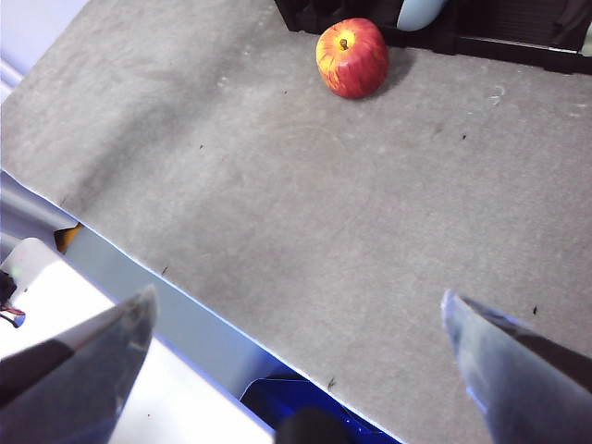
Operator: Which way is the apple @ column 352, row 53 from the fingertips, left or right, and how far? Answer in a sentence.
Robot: The lateral offset of the apple @ column 352, row 53 from the gripper fingertips is 4.8 cm to the right.
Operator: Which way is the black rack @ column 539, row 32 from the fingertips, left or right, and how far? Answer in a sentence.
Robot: The lateral offset of the black rack @ column 539, row 32 from the gripper fingertips is 22.1 cm to the right.
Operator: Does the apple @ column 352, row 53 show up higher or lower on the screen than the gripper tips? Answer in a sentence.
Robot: The apple @ column 352, row 53 is higher in the shot.
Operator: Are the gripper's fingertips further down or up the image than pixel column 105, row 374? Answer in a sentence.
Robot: The gripper's fingertips are further up in the image.
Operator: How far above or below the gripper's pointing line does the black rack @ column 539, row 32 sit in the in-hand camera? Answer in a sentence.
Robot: In tool coordinates, the vertical delta from the gripper's pointing axis to the black rack @ column 539, row 32 is 9.5 cm up.
